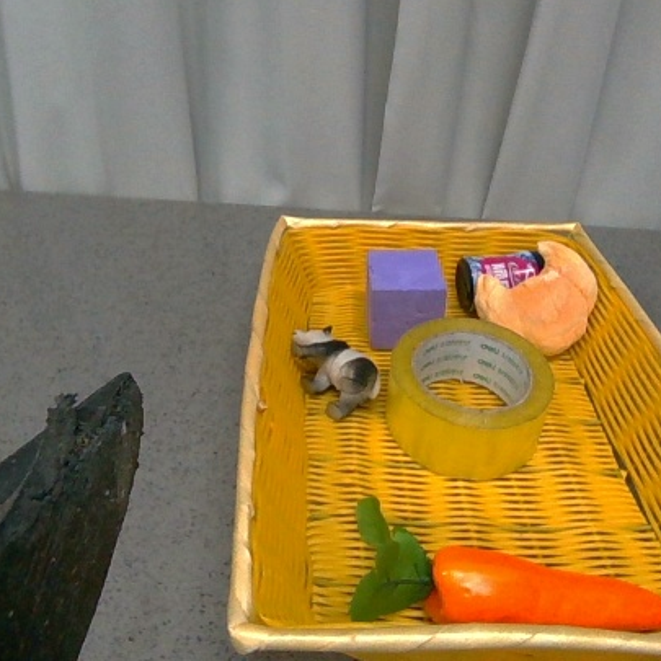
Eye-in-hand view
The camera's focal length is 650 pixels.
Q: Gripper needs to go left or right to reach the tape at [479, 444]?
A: Right.
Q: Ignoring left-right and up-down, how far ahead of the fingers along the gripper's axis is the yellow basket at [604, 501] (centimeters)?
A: Around 20.7 centimeters.
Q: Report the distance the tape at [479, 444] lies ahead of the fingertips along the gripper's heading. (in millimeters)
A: Around 219 millimeters.
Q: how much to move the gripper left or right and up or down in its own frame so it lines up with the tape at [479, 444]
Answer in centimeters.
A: Right: 7.3 centimeters / down: 22.4 centimeters.
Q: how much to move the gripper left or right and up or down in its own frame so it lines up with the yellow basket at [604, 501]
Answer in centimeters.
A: Right: 15.6 centimeters / down: 26.2 centimeters.
